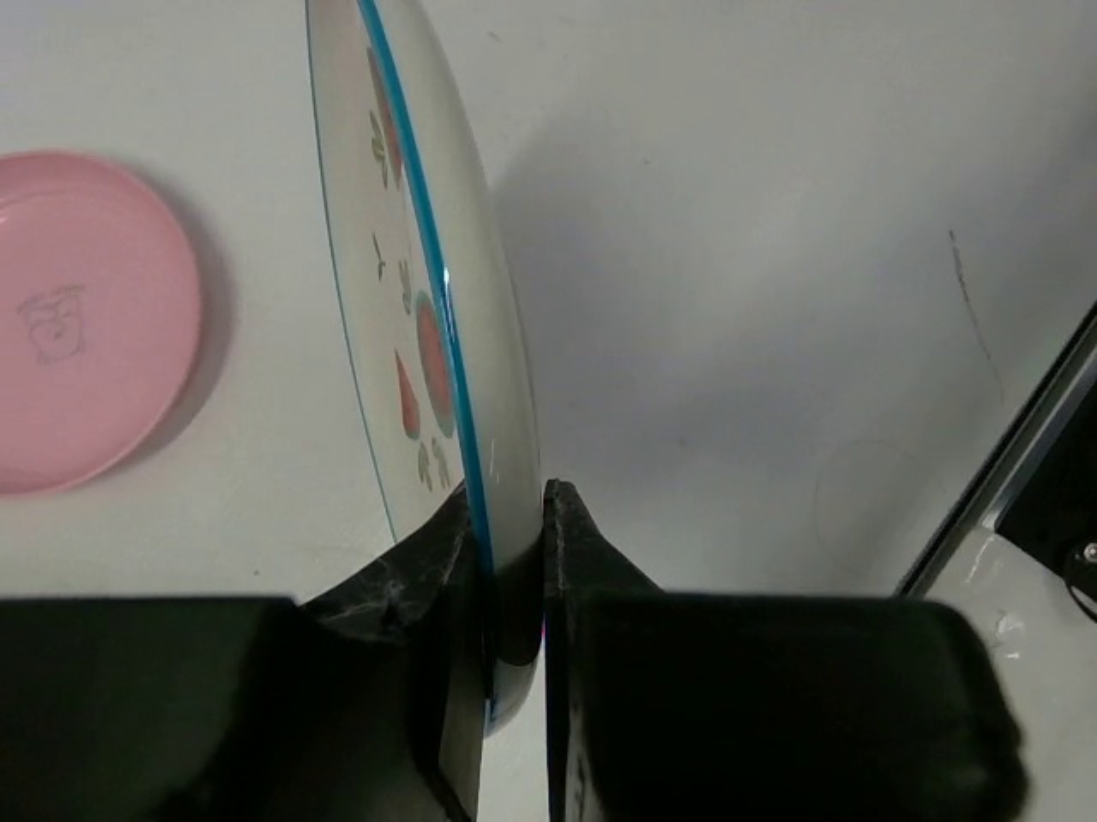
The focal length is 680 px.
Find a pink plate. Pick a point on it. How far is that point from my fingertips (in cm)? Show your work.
Where the fingertips would meet: pixel (521, 492), depth ≈ 14.9 cm
Pink plate: pixel (100, 295), depth ≈ 39.1 cm
Ahead = object depth − fingertip depth = 39.1 − 14.9 = 24.2 cm
Right of the fingertips ≈ -25.7 cm
Down from the fingertips ≈ -8.8 cm
Total distance = √(ahead² + right² + down²) = √(24.2² + (-25.7)² + (-8.8)²) = 36.4 cm
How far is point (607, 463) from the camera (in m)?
0.369
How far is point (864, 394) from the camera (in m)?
0.367
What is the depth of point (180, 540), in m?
0.374
